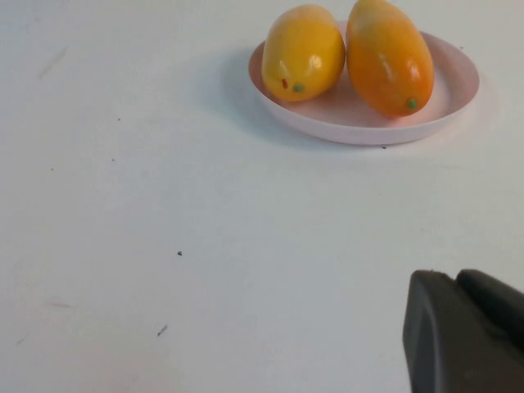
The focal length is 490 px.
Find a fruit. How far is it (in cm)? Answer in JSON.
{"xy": [304, 49], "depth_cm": 35.7}
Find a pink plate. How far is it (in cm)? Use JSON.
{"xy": [336, 116], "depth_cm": 38.5}
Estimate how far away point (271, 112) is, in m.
0.37
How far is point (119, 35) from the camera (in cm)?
50.1
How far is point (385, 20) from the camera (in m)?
0.35
